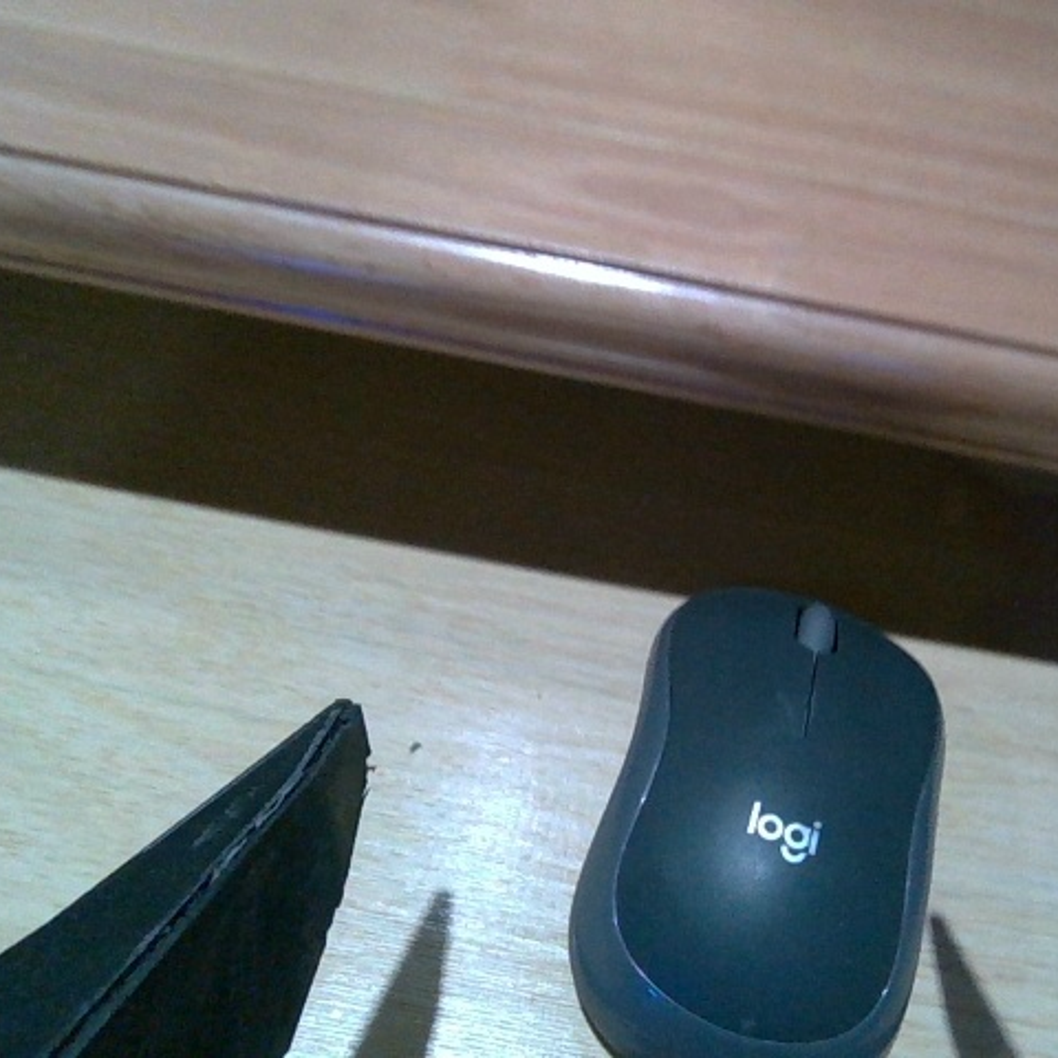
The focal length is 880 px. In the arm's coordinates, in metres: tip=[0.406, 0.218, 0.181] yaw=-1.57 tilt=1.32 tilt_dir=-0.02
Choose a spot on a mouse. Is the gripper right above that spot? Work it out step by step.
Mouse: pixel (765, 847)
Where the gripper would land: (665, 895)
Error right in the picture: about 0.015 m
Error up in the picture: about 0.007 m
Picture right, in the arm's axes = (cos(yaw), sin(yaw)) = (cos(-1.57), sin(-1.57)) = (0.001, -1.000)
Picture up, in the arm's axes = (-sin(yaw), cos(yaw)) = (1.000, 0.001)
Move = error right * picture right + error up * picture up = 0.015 * (0.001, -1.000) + 0.007 * (1.000, 0.001) = (0.007, -0.015) m
Goal = tip + move = (0.406, 0.218) + (0.007, -0.015) = (0.413, 0.203) m
Length of the move = sqrt(0.007^2 + (-0.015)^2) = 0.017 m
Lined up (within 0.02 m)? 0.017 < 0.02, so yes
